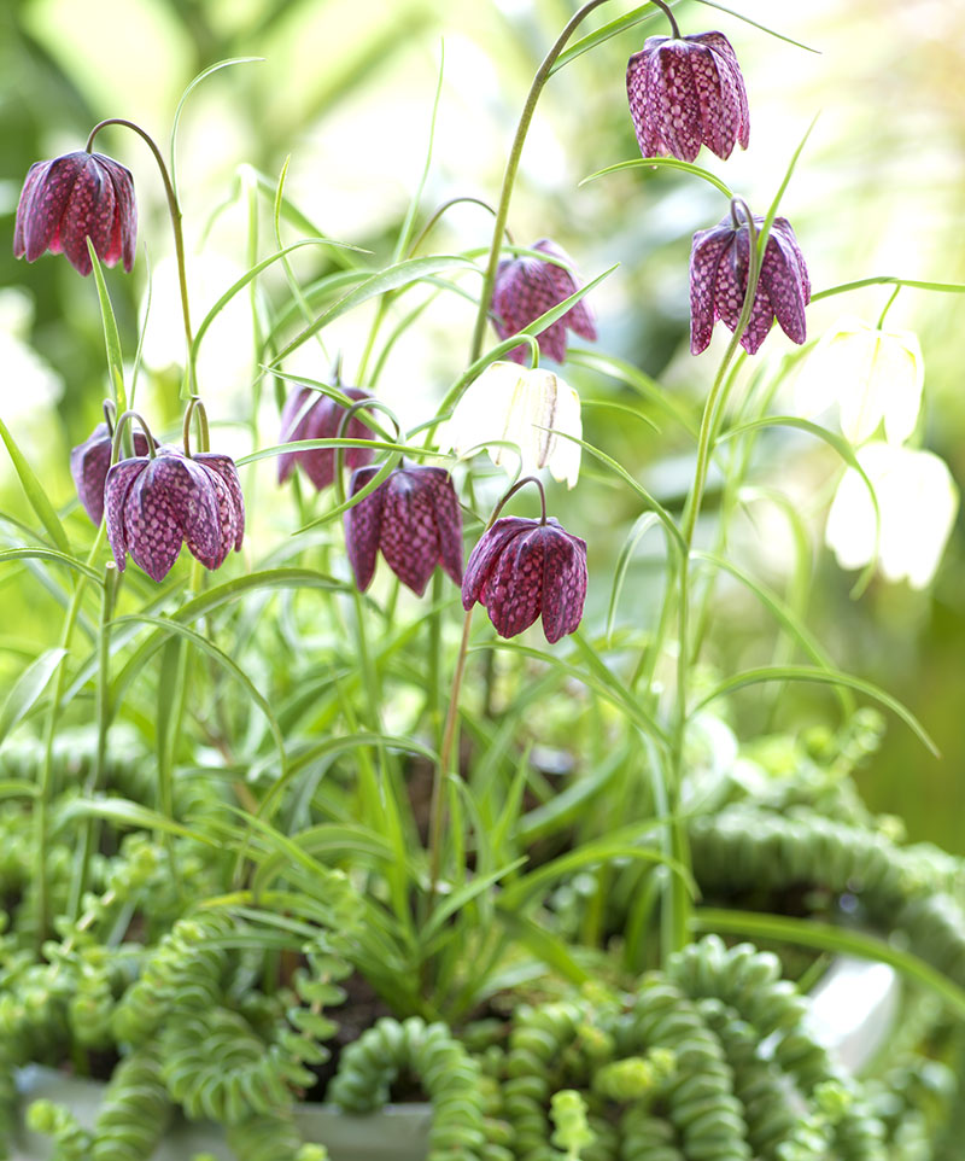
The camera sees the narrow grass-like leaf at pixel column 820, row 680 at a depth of 49.8 centimeters.
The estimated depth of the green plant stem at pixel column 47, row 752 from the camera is 51.0 centimeters.
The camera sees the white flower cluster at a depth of 55.3 centimeters.
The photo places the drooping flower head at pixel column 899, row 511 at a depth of 55.6 centimeters.
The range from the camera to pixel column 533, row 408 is 45.1 centimeters.
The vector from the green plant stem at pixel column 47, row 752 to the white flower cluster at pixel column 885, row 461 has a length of 25.5 centimeters.
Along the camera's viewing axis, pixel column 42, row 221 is 45.7 centimeters out.
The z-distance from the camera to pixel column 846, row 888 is 62.5 centimeters.
